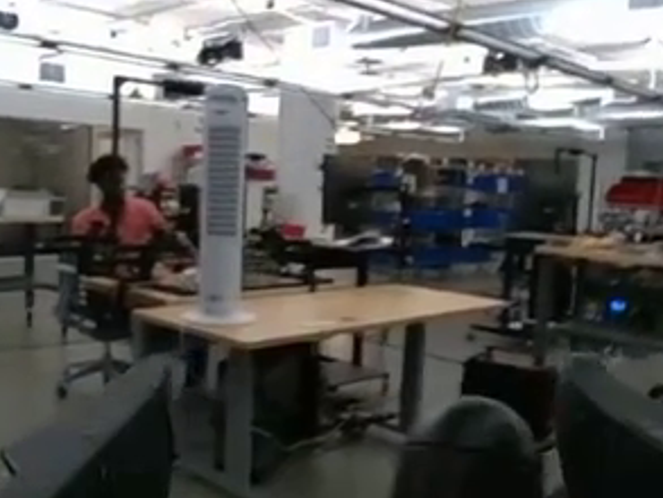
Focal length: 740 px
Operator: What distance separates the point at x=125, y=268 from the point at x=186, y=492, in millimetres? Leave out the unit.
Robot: 1041
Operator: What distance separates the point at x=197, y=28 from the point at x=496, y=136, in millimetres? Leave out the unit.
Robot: 2230
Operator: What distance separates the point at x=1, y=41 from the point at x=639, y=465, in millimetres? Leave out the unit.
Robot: 5355
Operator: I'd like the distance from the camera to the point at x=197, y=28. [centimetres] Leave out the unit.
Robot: 504.9
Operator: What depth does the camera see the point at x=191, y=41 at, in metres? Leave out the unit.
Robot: 5.053
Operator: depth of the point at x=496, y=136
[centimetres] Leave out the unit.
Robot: 531.1
